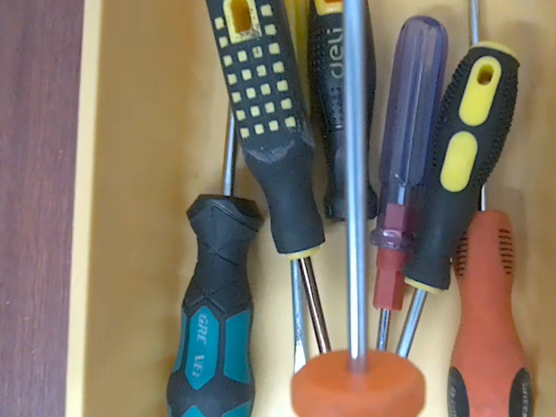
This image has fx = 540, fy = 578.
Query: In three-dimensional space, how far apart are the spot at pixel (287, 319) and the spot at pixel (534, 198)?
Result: 11.0 cm
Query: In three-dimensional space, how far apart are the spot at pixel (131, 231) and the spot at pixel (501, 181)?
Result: 14.0 cm
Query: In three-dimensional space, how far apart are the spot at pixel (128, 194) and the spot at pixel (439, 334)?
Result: 12.6 cm
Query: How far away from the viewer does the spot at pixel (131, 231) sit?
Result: 19.7 cm
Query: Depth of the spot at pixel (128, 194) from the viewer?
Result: 19.6 cm
